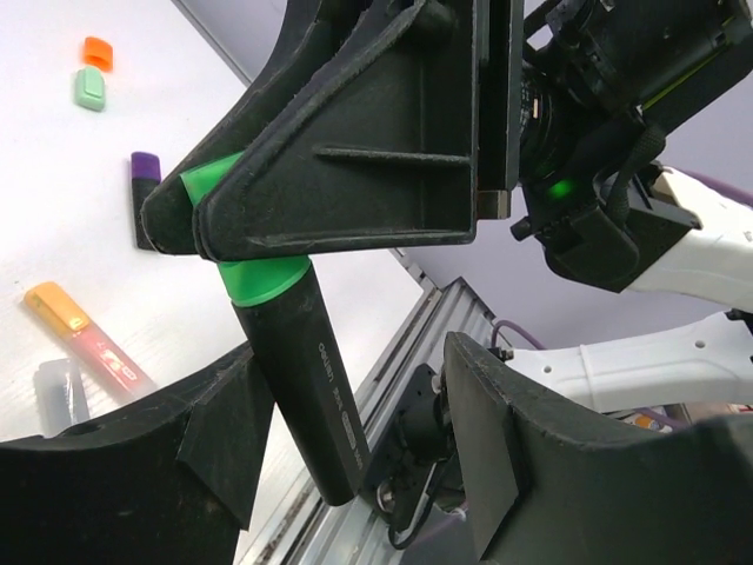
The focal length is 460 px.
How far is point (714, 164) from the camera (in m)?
0.541
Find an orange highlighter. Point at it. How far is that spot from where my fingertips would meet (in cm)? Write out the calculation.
Where the fingertips would meet: pixel (361, 339), depth ~ 14.9 cm
Orange highlighter: pixel (82, 336), depth ~ 33.3 cm
Forward = object depth - fingertip depth = 33.3 - 14.9 = 18.4 cm
Right of the fingertips ~ -21.1 cm
Down from the fingertips ~ 1.8 cm
Total distance = sqrt(forward**2 + right**2 + down**2) = sqrt(18.4**2 + (-21.1)**2 + 1.8**2) = 28.1 cm
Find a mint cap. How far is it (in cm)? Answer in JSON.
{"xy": [90, 88], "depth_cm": 44.1}
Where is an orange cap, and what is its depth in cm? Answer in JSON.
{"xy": [98, 52], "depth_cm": 47.7}
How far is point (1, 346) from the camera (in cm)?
30.9
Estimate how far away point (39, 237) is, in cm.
35.9
